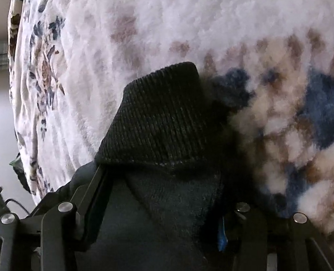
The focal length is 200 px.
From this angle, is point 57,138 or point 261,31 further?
point 57,138

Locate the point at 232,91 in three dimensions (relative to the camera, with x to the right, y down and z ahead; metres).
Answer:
(0.030, -0.019, 0.086)

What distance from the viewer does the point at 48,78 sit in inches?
9.85

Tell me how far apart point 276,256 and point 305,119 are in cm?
5.8

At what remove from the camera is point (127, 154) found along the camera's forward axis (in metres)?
0.093

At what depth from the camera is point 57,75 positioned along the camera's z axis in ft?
0.728

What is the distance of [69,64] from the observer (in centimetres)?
19.1

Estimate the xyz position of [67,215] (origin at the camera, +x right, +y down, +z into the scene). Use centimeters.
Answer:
(-4.0, 3.4, 7.2)

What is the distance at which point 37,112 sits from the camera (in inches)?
13.50

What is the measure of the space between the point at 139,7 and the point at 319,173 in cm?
13.3

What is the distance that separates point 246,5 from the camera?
6.8cm

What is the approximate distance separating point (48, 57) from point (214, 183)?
276mm

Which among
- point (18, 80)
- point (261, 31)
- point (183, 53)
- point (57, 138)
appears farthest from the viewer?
point (18, 80)

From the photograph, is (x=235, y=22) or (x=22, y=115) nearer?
(x=235, y=22)

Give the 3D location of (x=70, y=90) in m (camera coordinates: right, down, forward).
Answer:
(-0.104, -0.047, 0.198)

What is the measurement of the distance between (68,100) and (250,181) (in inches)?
7.78

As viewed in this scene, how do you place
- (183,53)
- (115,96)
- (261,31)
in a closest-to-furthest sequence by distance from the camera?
(261,31) → (183,53) → (115,96)

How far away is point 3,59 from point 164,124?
1.971m

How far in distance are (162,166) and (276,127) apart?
0.051 metres

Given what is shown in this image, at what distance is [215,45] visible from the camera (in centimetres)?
8.4

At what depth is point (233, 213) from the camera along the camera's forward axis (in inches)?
3.21

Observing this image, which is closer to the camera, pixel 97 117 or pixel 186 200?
pixel 186 200

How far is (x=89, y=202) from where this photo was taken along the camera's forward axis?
0.270 feet
